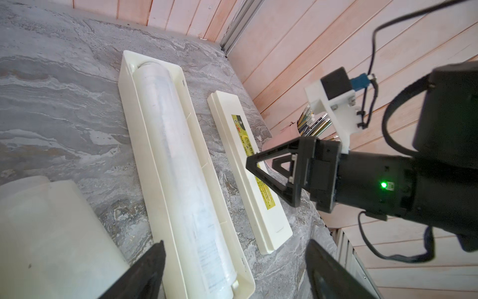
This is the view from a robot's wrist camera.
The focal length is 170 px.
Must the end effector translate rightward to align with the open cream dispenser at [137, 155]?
Nope
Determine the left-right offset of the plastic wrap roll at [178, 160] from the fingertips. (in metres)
Left 0.069 metres
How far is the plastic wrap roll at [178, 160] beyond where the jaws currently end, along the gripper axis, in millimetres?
120 millimetres
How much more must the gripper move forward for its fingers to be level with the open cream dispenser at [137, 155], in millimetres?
143 millimetres
